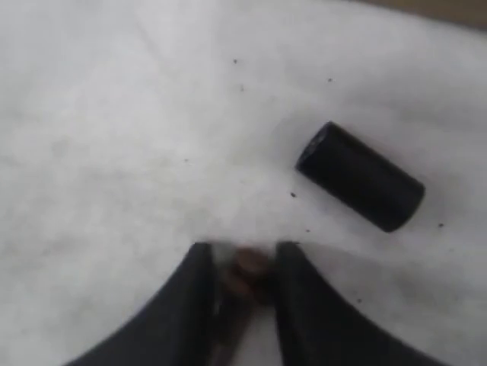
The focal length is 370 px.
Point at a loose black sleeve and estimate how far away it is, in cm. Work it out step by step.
Pixel: (358, 187)
Edges: (309, 142), (413, 214)
Span in the image = √((413 - 309)² + (214 - 142)²) = 126 px
Real span ≈ 3.6 cm
Distance from the camera = focal length × real span / span in the image = 370 × 3.6 / 126 = 10.6 cm
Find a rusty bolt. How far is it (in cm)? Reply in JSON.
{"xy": [244, 268], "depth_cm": 11.3}
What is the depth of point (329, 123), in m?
0.112
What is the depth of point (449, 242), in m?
0.127
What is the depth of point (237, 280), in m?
0.115
